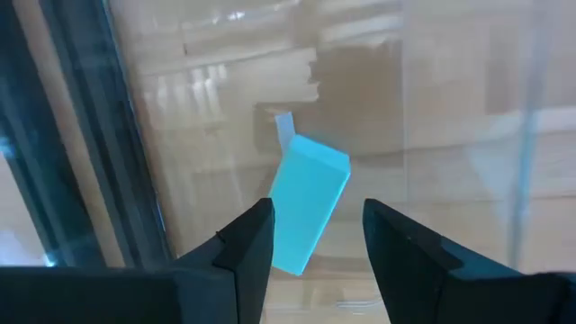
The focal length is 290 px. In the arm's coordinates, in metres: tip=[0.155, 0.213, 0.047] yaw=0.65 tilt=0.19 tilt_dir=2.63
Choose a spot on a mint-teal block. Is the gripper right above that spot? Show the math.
Mint-teal block: at (309, 202)
Where the gripper would land: (317, 194)
Offset right in the picture ≈ -0.003 m
Offset up in the picture ≈ -0.004 m
Picture right, in the arm's axes = (cos(yaw), sin(yaw)) = (cos(0.65), sin(0.65)) = (0.796, 0.605)
Picture up, in the arm's axes = (-sin(yaw), cos(yaw)) = (-0.605, 0.796)
Move = offset right × picture right + offset up × picture up = -0.003 × (0.796, 0.605) + (-0.004) × (-0.605, 0.796) = (0.000, -0.005) m
Target = tip + move = (0.155, 0.213) + (0.000, -0.005) = (0.155, 0.208) m
Distance to move = √(0.000² + (-0.005)²) = 0.005 m
Lined up (within 0.02 m)? 0.005 < 0.02, so yes
